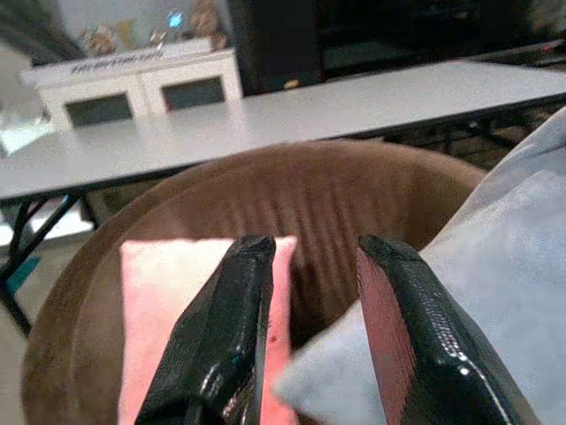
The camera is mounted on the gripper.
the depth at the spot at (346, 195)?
0.681 metres

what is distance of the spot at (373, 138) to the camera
0.834 metres

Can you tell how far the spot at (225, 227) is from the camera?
0.670 metres

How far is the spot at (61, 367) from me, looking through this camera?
0.491 metres

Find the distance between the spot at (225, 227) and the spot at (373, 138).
0.406 metres

